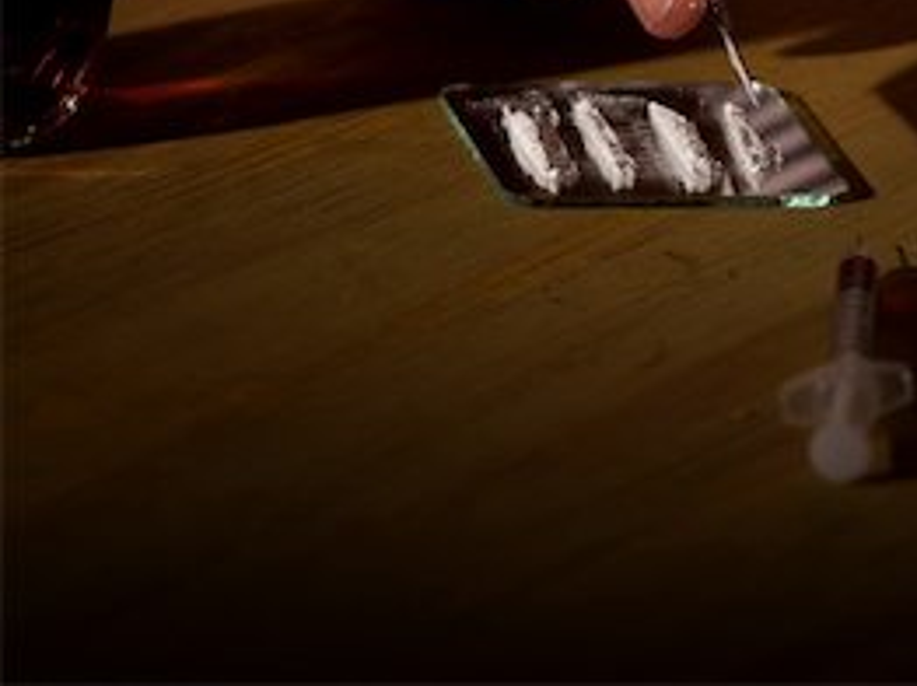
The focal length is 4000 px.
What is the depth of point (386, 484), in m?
0.58
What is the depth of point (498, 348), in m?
0.61
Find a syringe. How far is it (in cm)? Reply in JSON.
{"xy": [848, 383], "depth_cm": 59.6}
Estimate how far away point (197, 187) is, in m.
0.66
